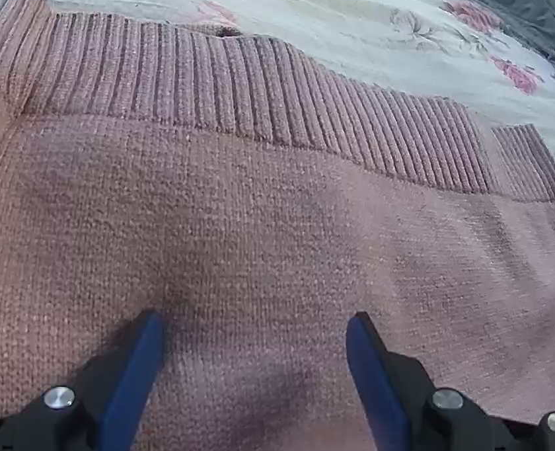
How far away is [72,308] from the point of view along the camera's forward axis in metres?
0.101

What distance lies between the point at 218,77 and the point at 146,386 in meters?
0.135

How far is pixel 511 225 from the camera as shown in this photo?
257 millimetres

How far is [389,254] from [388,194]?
3.5 cm

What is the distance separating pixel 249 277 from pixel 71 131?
81mm

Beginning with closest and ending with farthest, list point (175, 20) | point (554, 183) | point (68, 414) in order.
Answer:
point (68, 414) < point (175, 20) < point (554, 183)

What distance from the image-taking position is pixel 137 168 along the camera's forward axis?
134mm

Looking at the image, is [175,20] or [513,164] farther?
[513,164]

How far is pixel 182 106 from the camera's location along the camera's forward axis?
0.158 metres

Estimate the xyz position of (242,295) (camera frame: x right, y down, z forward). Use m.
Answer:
(-0.011, 0.023, 0.131)

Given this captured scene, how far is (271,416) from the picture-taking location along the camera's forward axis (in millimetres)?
116

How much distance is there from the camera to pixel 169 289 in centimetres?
11.9

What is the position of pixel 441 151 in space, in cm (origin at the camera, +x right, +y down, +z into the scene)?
(10.8, -4.8, 24.9)

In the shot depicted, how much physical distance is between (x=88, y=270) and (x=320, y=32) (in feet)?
0.979

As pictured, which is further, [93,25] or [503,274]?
[503,274]

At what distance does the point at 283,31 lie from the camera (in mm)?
291

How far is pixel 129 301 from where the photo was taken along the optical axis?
0.364 ft

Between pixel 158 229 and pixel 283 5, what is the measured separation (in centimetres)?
27.7

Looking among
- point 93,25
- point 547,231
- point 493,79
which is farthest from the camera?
point 493,79

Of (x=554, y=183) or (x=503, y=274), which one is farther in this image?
(x=554, y=183)

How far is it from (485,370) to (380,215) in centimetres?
10.7

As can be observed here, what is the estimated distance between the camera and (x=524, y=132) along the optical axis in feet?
1.072

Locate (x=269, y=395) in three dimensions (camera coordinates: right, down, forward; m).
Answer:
(-0.002, 0.052, 0.118)
